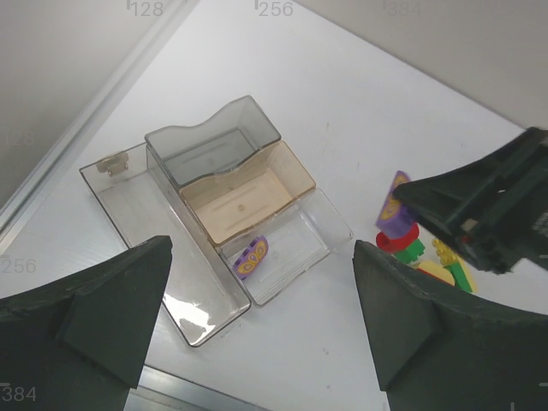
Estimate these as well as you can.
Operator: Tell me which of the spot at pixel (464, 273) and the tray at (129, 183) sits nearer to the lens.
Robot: tray at (129, 183)
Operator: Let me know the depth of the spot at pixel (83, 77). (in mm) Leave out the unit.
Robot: 456
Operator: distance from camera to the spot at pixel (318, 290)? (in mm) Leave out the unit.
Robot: 456
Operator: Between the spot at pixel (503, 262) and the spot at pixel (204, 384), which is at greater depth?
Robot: spot at pixel (204, 384)
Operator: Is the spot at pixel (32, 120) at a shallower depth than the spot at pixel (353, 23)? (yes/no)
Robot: Yes
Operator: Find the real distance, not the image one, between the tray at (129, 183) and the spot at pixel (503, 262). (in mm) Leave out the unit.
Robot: 412
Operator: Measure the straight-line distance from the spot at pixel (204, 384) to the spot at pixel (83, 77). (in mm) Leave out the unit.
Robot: 427
